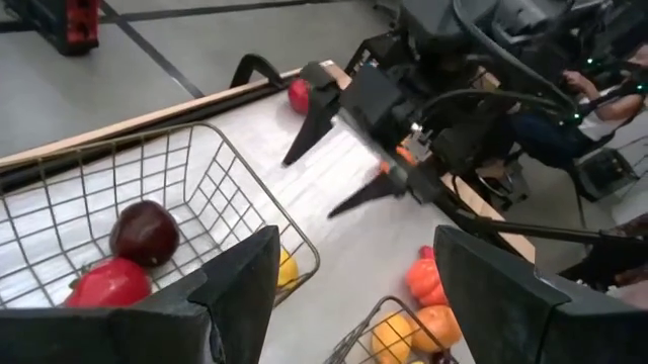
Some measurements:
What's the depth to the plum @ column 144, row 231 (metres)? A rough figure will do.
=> ~0.34 m
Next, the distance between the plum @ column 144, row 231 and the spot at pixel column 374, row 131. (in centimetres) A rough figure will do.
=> ~26 cm
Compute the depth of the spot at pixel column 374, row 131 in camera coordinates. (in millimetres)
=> ~302 mm
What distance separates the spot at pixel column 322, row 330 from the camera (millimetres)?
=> ~446 mm
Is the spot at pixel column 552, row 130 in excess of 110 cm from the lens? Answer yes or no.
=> yes
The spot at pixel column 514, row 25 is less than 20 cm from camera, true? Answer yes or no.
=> no
